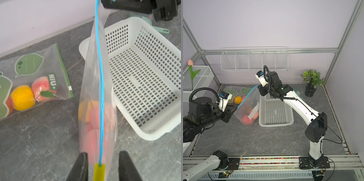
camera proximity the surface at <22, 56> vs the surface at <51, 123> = surface at <51, 123>
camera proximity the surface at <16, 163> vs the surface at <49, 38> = surface at <16, 163>
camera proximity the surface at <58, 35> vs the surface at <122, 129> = surface at <122, 129>
